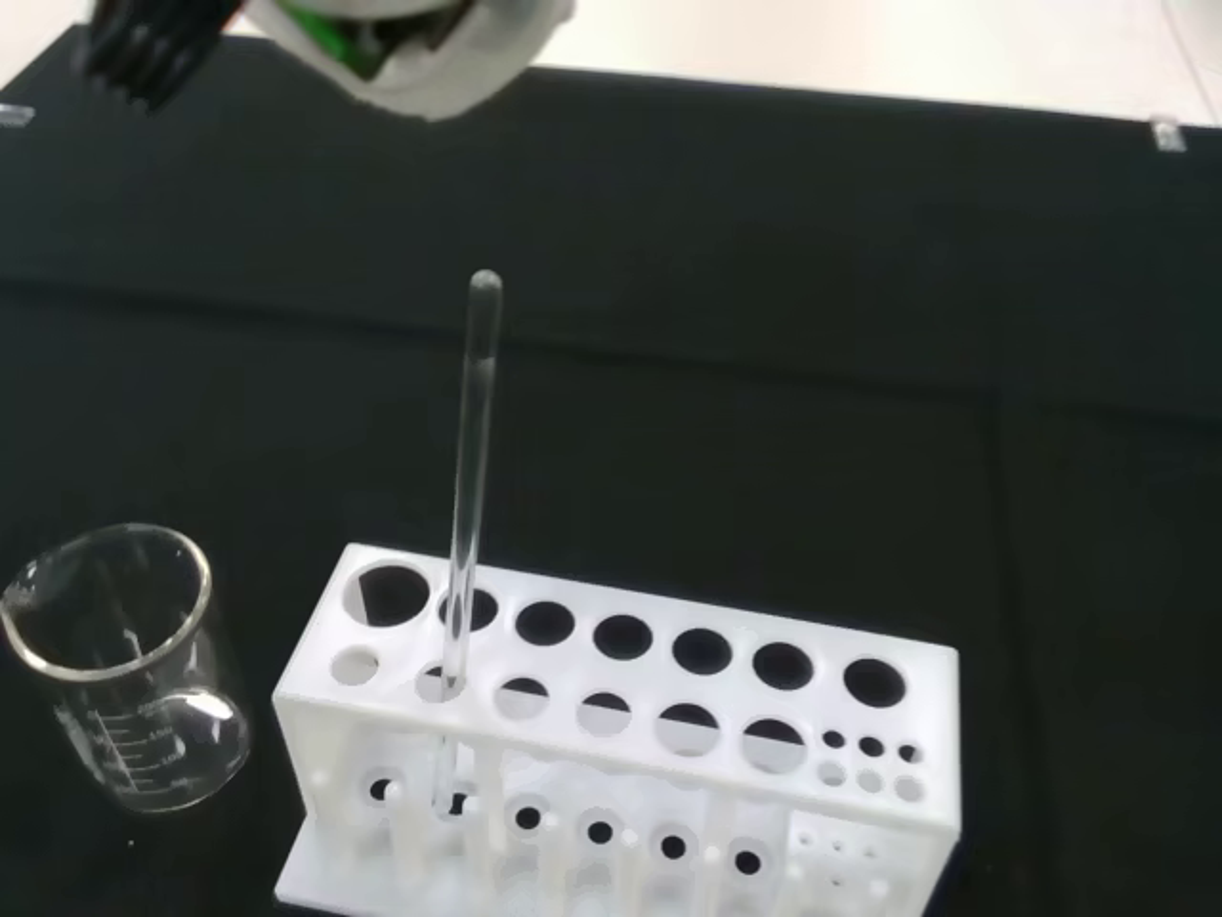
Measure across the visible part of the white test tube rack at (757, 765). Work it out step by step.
Actual size: about 23.0 cm
Edge pixels: (283, 730), (957, 730)
Apparent size = 957 - 283 = 674 px
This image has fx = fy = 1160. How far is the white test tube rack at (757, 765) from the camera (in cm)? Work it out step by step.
Distance from the camera = focal length * actual size / apparent size = 1160 * 23.0 / 674 = 39.6 cm
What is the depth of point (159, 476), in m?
0.58
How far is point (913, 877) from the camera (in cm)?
39.6
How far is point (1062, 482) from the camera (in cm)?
59.9
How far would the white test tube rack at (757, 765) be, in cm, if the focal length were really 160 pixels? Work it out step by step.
Distance from the camera = focal length * actual size / apparent size = 160 * 23.0 / 674 = 5.5 cm
